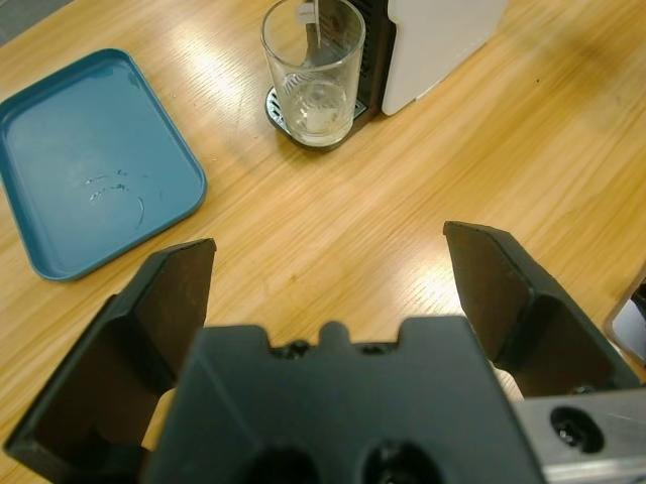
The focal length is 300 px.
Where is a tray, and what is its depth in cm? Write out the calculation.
Location: (99, 170)
Opposite edges: (11, 206), (168, 116)
Size in the image = √((168 − 11)² + (206 − 116)²) = 181 px
Physical size ≈ 17.1 cm
Distance = focal length × physical size / size in the image = 300 × 17.1 / 181 = 28.3 cm
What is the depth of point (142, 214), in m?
0.281
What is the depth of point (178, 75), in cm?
33.1
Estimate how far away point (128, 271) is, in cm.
26.8
